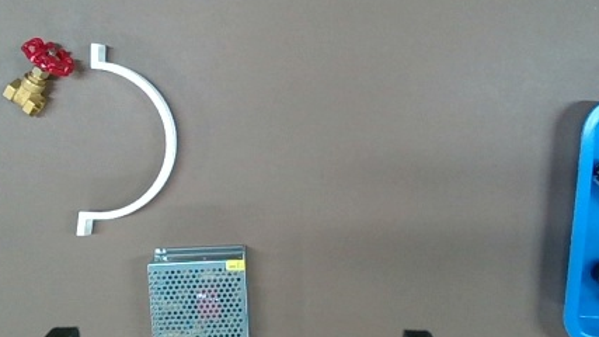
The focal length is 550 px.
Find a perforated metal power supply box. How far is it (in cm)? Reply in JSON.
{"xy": [197, 284], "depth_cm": 55.0}
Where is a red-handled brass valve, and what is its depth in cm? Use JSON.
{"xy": [51, 59], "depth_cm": 53.1}
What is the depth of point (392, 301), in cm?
59.3
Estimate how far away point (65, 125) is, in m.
0.574
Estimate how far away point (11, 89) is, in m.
0.546
